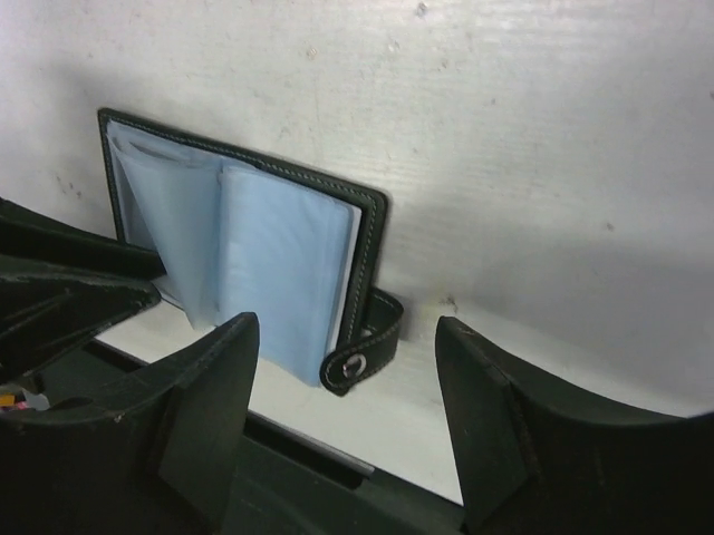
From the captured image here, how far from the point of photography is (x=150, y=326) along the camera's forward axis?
281 mm

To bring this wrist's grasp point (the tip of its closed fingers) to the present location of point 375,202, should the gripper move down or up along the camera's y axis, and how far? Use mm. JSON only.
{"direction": "up", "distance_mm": 42}

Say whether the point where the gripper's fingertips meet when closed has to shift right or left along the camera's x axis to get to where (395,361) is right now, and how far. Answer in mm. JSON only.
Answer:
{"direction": "right", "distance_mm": 21}

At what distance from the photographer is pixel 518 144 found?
0.136m

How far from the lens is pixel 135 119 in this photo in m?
0.211

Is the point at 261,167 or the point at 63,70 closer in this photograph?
the point at 261,167

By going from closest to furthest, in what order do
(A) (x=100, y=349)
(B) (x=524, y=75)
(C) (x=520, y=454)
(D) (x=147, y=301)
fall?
(C) (x=520, y=454) < (B) (x=524, y=75) < (D) (x=147, y=301) < (A) (x=100, y=349)

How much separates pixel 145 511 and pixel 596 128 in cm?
14.1

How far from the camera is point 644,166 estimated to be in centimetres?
12.2

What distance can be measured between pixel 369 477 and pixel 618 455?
21.2cm

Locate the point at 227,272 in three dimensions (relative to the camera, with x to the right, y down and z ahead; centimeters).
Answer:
(-6.1, 0.3, 21.0)

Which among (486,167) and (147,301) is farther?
(147,301)

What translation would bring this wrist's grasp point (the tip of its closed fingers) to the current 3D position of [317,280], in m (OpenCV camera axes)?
(-0.013, -0.013, 0.037)

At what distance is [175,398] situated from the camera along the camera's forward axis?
0.271 ft

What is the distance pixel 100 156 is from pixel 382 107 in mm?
172

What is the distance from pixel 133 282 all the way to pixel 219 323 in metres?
0.047

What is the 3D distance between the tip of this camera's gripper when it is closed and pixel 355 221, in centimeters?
4.0

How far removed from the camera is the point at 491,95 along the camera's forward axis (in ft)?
0.440

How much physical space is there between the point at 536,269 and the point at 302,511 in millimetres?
221

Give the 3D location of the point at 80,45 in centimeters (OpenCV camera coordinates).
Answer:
(-13.5, -10.9, 21.3)

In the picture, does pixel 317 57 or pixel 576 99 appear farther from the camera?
pixel 317 57

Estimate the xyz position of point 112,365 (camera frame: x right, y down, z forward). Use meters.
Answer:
(-0.184, 0.075, 0.330)

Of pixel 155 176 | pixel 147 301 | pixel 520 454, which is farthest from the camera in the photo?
pixel 147 301

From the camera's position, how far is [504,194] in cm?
14.3

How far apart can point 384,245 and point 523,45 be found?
8.2cm

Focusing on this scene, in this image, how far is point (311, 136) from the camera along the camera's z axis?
0.170 m

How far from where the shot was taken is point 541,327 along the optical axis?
0.154 m
